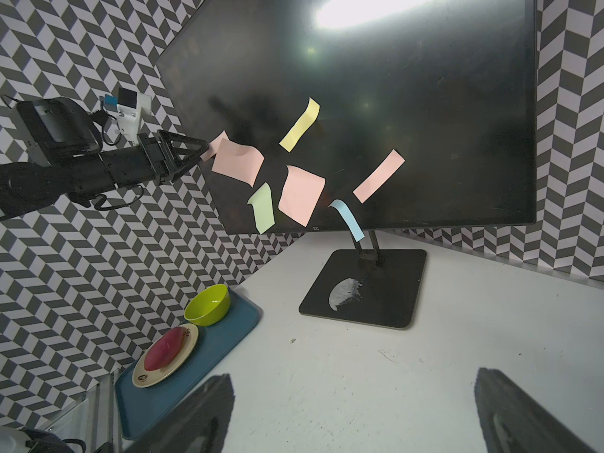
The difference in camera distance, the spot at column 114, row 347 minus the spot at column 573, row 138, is 342 millimetres.
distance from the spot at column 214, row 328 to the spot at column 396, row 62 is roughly 615 millimetres
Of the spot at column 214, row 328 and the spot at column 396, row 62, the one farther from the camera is the spot at column 214, row 328.
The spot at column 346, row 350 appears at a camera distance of 440 millimetres.
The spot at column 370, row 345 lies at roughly 428 millimetres from the camera.
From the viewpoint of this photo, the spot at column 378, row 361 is 398 millimetres away.
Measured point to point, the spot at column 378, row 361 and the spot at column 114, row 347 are 630 millimetres apart.
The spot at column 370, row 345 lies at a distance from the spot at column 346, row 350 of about 43 millimetres.
